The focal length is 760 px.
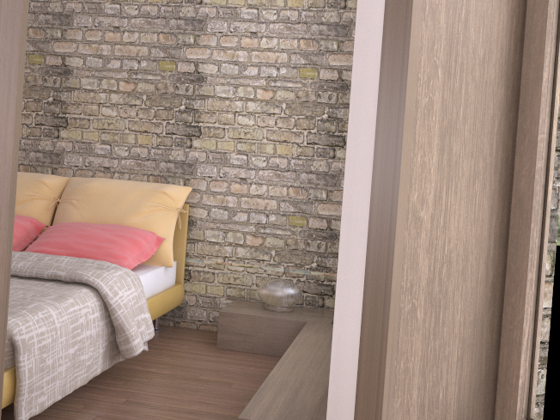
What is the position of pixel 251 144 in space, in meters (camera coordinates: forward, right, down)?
(5.18, -0.20, -0.45)

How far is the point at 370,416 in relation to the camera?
204cm

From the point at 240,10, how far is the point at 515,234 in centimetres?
347

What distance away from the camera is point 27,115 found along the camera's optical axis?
18.0 ft

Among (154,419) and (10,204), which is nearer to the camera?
(10,204)

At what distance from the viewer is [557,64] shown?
201cm

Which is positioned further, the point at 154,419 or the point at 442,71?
the point at 154,419

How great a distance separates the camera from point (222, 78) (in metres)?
5.19

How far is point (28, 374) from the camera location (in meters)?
3.13

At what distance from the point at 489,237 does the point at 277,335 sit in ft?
9.21

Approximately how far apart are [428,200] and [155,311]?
3039 mm

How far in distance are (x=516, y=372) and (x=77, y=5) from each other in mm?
4308

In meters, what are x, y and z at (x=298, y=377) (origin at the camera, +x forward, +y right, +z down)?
(3.55, 0.08, 0.77)

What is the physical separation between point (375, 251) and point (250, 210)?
321 centimetres

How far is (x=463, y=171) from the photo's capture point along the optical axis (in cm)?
206

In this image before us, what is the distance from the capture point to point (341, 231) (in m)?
2.23

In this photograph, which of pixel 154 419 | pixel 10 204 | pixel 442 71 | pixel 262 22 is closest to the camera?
pixel 442 71

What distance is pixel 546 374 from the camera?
6.69ft

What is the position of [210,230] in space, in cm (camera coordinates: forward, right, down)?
(527, -48, 14)

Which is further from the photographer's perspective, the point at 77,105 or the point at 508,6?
the point at 77,105

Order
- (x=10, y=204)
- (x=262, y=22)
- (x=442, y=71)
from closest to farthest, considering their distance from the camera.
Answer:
(x=442, y=71), (x=10, y=204), (x=262, y=22)

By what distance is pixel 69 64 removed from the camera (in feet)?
17.7

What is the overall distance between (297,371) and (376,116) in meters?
1.91
